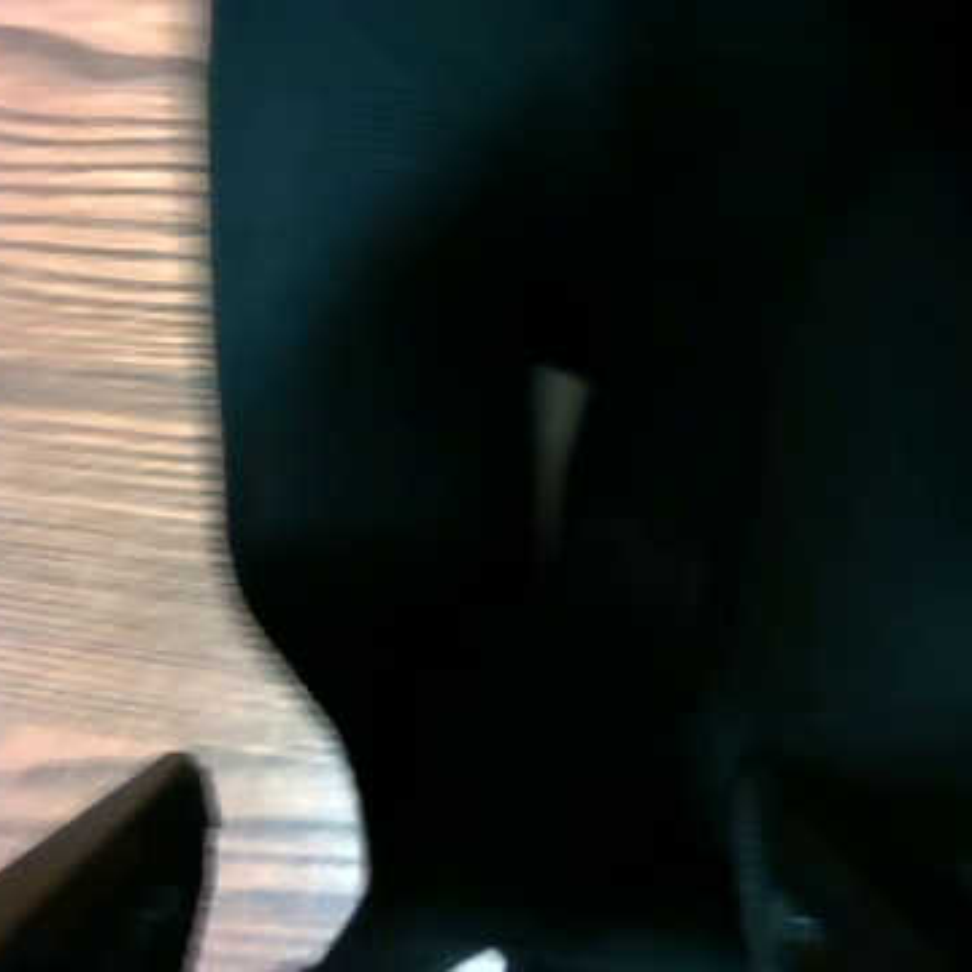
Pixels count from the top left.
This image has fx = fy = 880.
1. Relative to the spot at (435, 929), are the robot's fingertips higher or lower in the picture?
Higher
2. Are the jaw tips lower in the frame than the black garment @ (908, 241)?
Yes
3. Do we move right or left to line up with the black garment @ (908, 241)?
Right
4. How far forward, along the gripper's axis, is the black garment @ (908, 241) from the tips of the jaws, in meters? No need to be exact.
0.08 meters
